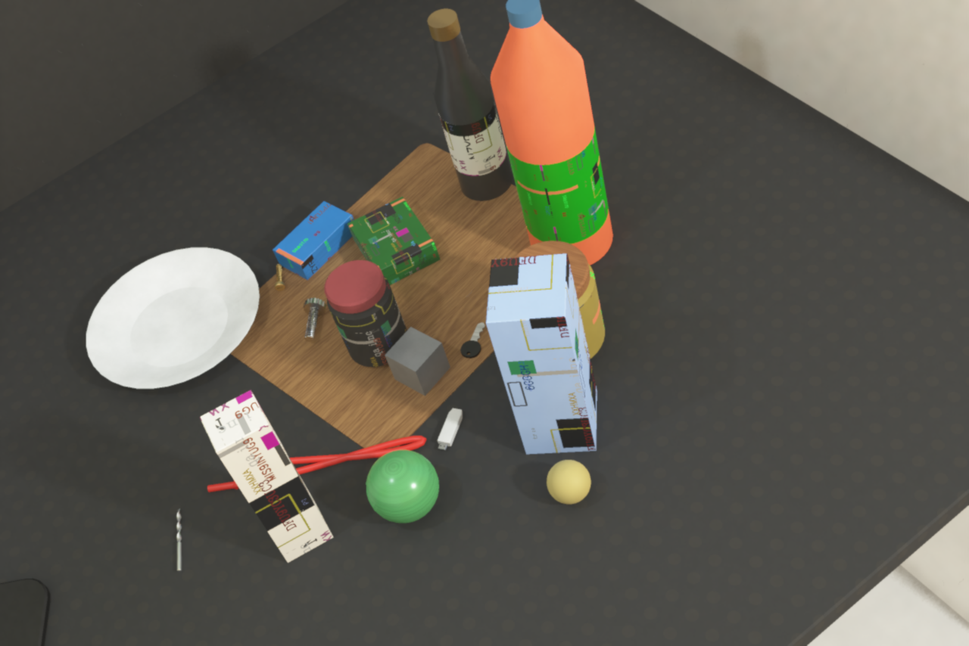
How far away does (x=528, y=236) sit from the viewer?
54.08 inches

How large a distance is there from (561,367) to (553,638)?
0.230 meters

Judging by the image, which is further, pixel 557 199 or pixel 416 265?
pixel 416 265

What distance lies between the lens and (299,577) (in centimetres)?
116.3

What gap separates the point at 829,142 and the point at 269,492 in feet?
2.341

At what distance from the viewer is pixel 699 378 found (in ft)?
3.987

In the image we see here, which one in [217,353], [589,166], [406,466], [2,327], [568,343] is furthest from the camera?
[2,327]

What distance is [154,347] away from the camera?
1.372 metres

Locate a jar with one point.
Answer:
(364, 311)

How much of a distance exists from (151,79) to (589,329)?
716 mm

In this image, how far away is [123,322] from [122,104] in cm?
34.1

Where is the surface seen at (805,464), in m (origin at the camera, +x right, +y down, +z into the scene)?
(0.287, 0.126, 1.135)

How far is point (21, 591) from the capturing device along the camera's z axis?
3.940 ft

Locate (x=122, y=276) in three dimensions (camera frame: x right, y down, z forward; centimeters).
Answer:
(-40.6, -5.2, 142.4)

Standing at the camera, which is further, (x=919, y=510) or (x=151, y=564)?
(x=151, y=564)

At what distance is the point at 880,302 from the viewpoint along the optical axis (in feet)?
4.035

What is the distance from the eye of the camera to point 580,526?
1140 mm

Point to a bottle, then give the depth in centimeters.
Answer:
(468, 113), 132.2 centimeters

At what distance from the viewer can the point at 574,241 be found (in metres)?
1.298
